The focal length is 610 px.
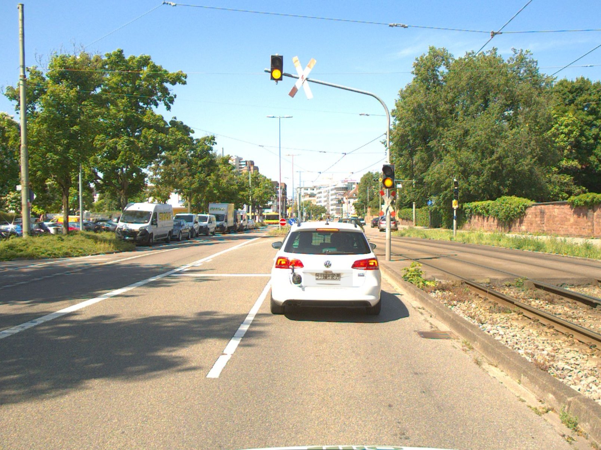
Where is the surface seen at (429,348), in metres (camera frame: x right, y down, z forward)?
(1.56, 1.42, 7.29)

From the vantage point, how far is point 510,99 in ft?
197

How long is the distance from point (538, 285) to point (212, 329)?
7998 millimetres

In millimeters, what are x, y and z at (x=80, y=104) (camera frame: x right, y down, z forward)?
(-11305, -5935, 31653)

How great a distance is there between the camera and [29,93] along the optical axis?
29656 millimetres

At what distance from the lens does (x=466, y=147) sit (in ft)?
193

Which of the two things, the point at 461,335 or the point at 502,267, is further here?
the point at 502,267

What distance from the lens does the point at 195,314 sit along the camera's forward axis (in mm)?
9758

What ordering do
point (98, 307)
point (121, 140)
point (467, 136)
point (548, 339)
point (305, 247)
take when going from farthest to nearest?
point (467, 136), point (121, 140), point (98, 307), point (305, 247), point (548, 339)

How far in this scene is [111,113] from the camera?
32745 mm

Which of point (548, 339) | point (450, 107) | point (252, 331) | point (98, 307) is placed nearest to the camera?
point (548, 339)

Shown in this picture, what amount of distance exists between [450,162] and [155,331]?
52876 mm

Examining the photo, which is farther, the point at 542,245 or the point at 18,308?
the point at 542,245

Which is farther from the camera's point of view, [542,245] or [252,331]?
[542,245]

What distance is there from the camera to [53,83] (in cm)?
3122

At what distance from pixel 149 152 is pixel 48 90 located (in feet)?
33.0

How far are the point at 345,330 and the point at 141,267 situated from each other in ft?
40.1

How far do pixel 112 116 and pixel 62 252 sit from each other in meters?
13.2

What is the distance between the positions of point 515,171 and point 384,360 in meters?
58.1

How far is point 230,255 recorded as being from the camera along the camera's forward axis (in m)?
24.7

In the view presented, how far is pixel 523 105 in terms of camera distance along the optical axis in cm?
6435

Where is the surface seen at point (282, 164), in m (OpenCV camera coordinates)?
(-1.65, -5.26, 55.28)

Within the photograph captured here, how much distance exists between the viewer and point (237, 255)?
24.6 metres
